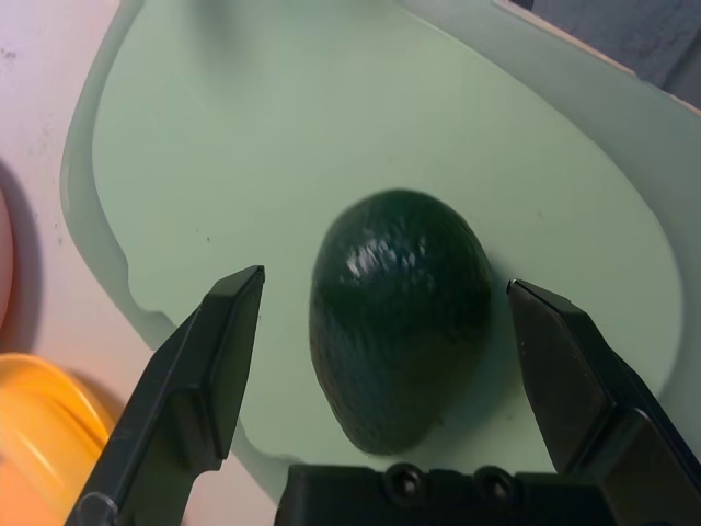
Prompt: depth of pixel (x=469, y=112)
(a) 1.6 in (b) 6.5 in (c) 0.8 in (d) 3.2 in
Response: (b) 6.5 in

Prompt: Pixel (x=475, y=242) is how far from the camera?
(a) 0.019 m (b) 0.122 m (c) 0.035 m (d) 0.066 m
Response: (b) 0.122 m

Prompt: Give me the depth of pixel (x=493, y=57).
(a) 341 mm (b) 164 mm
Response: (b) 164 mm

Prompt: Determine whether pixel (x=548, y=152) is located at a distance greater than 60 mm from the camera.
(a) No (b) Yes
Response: (b) Yes

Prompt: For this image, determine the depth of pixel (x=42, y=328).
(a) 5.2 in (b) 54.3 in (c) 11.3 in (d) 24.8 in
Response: (c) 11.3 in

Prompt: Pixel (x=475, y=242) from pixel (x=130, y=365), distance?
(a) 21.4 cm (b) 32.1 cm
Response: (a) 21.4 cm

